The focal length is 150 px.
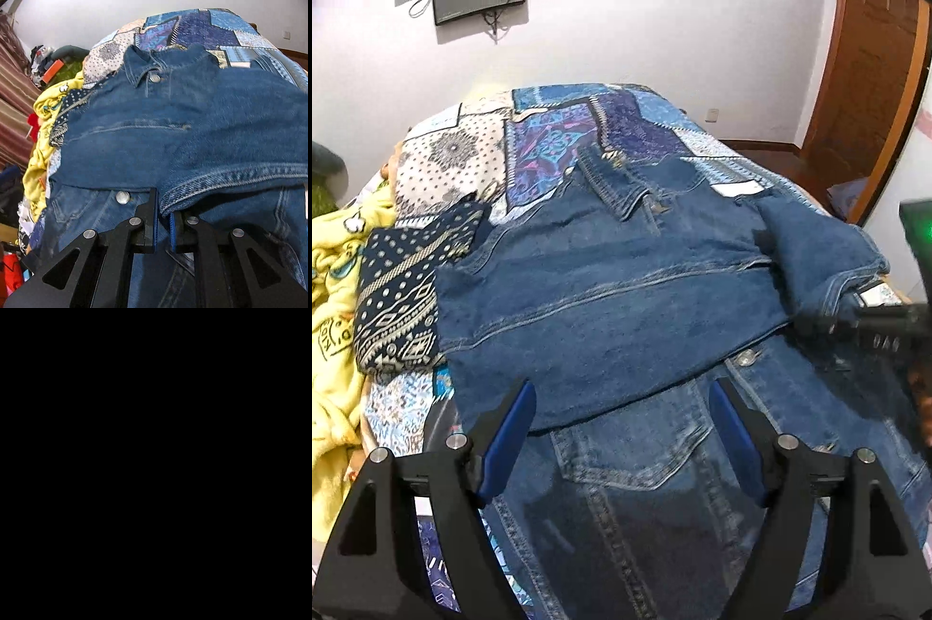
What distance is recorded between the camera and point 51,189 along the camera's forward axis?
24.7 centimetres

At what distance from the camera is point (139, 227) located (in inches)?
2.77

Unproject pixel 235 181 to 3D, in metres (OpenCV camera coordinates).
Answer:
(0.050, 0.017, 0.080)

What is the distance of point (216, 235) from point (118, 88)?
29.5cm

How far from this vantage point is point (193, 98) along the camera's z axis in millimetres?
194

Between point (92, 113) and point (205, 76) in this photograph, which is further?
point (92, 113)

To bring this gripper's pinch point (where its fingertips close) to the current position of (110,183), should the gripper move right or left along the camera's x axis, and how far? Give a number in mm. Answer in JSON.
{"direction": "left", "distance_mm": 60}

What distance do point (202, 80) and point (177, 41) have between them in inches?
9.63

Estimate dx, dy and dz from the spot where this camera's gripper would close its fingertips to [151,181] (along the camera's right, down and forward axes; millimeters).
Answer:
(-10, -10, 24)

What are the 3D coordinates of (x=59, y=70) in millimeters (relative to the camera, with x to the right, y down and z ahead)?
(-998, -877, 1108)

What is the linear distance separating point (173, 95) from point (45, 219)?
28.7 cm

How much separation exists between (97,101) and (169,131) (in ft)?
0.73

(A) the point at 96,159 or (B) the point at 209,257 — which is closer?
(B) the point at 209,257

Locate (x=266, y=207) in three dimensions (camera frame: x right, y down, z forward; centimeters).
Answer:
(8.5, 4.0, 8.1)

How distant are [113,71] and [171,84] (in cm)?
37.6

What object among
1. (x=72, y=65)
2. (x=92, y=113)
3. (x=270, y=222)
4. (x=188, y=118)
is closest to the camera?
(x=270, y=222)

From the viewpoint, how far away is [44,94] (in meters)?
0.48

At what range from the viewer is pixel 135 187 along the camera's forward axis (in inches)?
6.08

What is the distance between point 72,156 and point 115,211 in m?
0.17

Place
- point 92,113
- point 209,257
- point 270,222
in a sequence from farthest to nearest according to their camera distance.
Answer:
point 92,113 > point 270,222 > point 209,257

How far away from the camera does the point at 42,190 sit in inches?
15.74

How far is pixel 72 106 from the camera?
0.42 meters

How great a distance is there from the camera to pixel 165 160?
160 mm

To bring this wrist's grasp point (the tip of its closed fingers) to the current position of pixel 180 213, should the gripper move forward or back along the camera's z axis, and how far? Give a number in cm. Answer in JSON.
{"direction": "back", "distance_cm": 4.6}

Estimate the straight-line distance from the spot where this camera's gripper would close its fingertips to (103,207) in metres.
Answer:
0.07

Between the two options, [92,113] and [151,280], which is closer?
[151,280]

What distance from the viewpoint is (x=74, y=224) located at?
0.15 m
